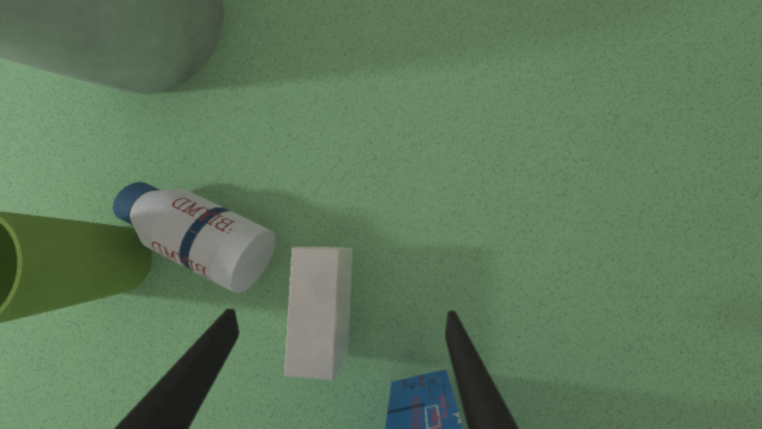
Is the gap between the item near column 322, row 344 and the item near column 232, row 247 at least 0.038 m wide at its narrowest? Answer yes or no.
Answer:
no
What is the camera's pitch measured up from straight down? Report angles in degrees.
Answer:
7
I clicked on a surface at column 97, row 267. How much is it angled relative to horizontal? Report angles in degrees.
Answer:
86
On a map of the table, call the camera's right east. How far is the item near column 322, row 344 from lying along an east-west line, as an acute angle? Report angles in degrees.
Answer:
88
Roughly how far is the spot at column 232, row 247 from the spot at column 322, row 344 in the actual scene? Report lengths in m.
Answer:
0.079
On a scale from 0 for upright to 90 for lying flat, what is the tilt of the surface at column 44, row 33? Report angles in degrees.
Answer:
10
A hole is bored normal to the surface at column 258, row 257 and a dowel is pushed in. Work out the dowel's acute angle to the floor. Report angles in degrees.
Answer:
0
